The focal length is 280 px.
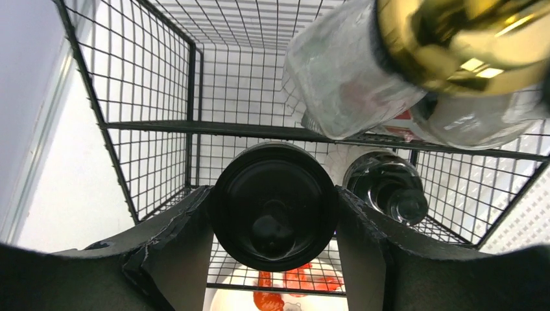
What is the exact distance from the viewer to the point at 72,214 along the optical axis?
1.216 feet

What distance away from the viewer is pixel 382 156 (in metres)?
0.210

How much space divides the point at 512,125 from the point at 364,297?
11.0 centimetres

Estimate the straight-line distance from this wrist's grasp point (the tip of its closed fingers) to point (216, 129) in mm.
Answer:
47

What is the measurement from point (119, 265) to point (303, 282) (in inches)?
13.76

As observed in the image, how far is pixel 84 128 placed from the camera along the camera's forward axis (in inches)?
13.98

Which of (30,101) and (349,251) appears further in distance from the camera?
(30,101)

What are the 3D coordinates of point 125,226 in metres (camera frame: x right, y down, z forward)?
(-0.204, 0.090, 0.371)

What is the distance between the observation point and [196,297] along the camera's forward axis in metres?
0.107

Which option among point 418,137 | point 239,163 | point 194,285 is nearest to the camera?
point 194,285

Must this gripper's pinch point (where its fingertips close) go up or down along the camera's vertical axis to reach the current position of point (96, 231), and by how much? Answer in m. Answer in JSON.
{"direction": "down", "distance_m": 0.079}

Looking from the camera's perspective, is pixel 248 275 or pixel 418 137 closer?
pixel 418 137

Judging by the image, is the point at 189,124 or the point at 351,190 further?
the point at 351,190

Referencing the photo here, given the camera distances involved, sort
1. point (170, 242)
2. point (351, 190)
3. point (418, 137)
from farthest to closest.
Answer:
point (351, 190), point (418, 137), point (170, 242)

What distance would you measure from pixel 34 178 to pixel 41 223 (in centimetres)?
6.2

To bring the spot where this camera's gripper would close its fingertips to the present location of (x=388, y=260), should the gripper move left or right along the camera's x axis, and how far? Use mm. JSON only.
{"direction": "right", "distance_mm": 30}

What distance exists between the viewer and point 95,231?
0.373 meters

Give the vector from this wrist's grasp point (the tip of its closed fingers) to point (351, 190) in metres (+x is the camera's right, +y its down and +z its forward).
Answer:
(0.056, 0.005, 0.065)

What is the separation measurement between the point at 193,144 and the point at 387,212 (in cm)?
25.1

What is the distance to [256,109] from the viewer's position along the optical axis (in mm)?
345

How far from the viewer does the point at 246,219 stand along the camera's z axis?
0.408 feet

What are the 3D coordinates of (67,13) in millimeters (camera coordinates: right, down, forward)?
(-94, -65, 124)

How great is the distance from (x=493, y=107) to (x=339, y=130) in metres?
0.072

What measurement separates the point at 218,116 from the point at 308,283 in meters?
0.246

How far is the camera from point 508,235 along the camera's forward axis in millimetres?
364

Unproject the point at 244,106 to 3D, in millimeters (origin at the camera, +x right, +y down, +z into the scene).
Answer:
(-42, -64, 345)

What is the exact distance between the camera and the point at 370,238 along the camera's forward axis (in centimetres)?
8.6
